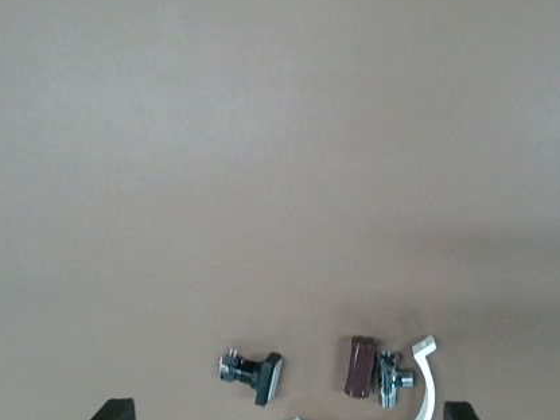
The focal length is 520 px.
1. Estimate the true distance between the point at (236, 400) and the point at (193, 12). Use a full sentence.
Taking depth into account, the point at (236, 400) and the point at (193, 12) are 0.417 m apart.
2. Please verify whether the lens is less than 0.3 m from the point at (236, 400). (yes/no)
no
3. Is the point at (132, 317) at less than 1 m from the camera? (yes/no)
yes
4. Depth estimate for the point at (105, 381), please. Use a full sentence.
By my estimate, the point at (105, 381) is 0.593 m from the camera.
5. Can you tell how far the point at (323, 148) is from the camera? Use a full sentence.
The range from the camera to the point at (323, 148) is 0.546 m.
6. I'm wondering how far the point at (105, 381) is from the point at (132, 317). Use a full sentence.
The distance separating the point at (132, 317) and the point at (105, 381) is roughly 0.083 m.
7. Camera distance of the point at (318, 206)? Use a full sentence.
The point at (318, 206) appears at a camera distance of 0.552 m.
